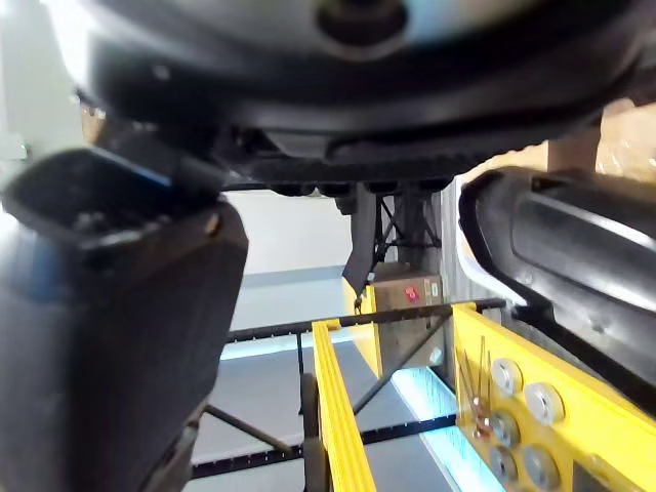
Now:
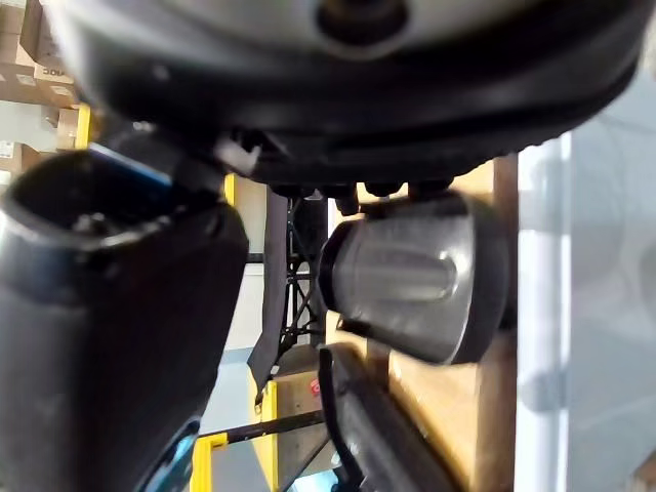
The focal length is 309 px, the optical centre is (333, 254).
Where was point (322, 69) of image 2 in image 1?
on the gripper
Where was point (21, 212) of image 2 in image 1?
on the gripper
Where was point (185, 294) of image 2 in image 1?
on the gripper
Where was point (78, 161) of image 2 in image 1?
on the gripper
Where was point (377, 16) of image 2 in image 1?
on the gripper
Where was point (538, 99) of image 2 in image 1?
on the gripper
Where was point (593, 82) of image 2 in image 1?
on the gripper
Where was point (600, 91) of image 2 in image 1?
on the gripper
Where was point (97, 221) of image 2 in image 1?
on the gripper
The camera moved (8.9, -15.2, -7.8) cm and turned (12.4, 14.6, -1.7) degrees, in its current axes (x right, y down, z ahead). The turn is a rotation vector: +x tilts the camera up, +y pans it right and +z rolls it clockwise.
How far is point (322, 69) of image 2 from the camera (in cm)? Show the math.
Same point in image 1: it moves with the camera, so can't triangulate
Depth ~ 4.5 cm
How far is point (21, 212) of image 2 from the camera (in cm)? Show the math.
Same point in image 1: it moves with the camera, so can't triangulate
Depth ~ 3.8 cm
